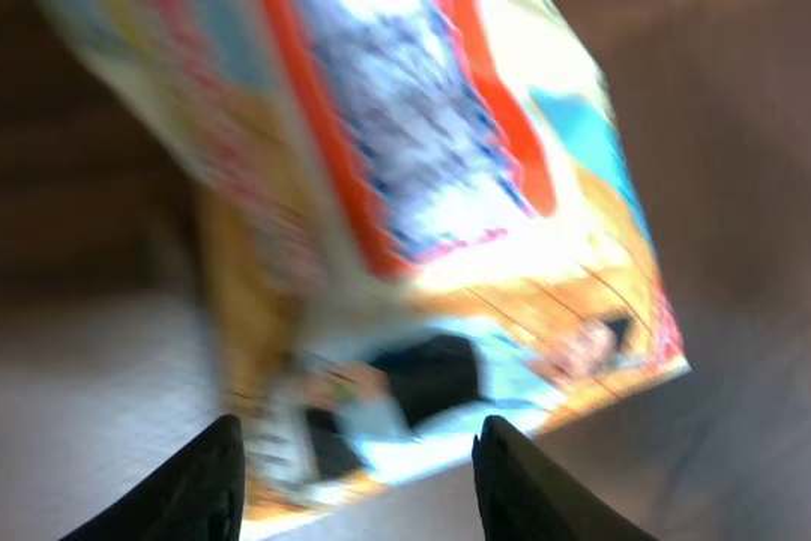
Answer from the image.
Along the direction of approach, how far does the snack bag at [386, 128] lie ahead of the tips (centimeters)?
The snack bag at [386, 128]: 2.1 centimeters.
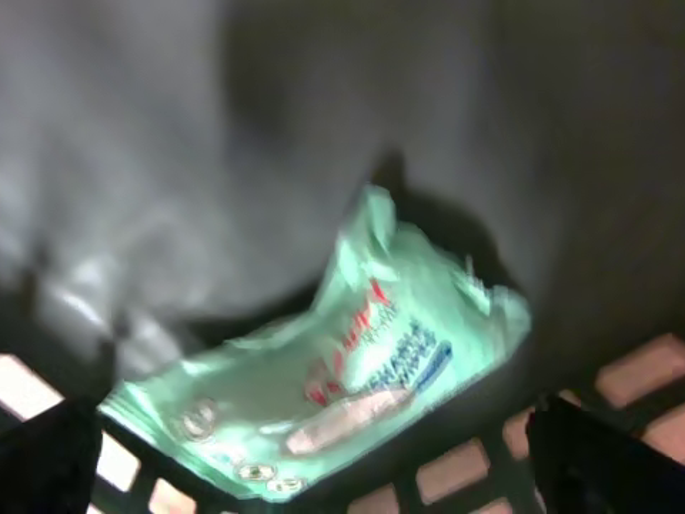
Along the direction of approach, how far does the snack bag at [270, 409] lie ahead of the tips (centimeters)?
The snack bag at [270, 409]: 3.5 centimeters.
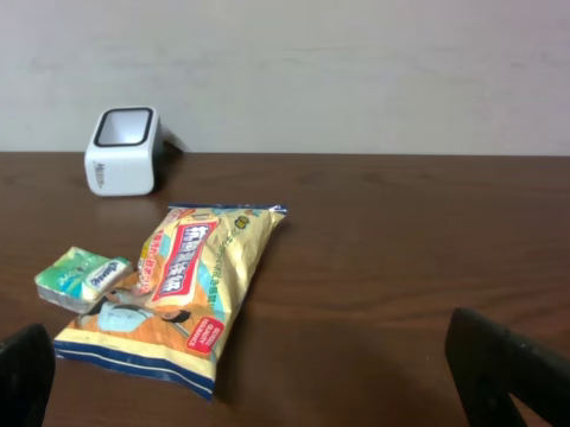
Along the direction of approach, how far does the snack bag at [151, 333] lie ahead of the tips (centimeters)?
The snack bag at [151, 333]: 12.5 centimeters.
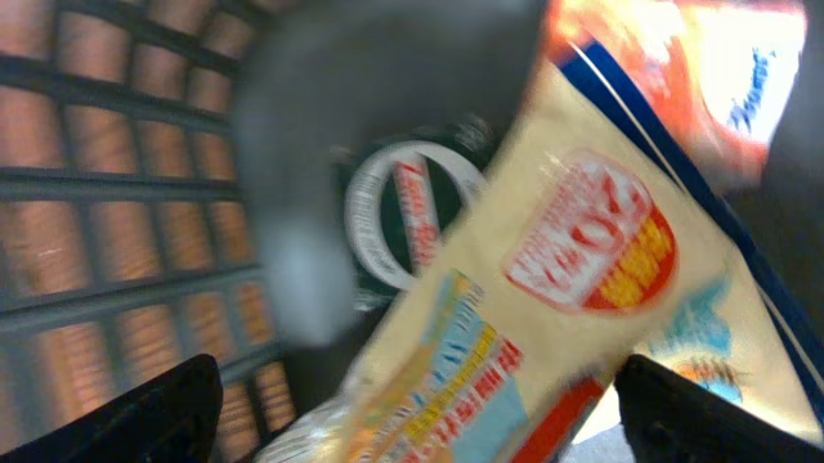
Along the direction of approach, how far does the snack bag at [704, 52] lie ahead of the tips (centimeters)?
The snack bag at [704, 52]: 7.2 centimeters.
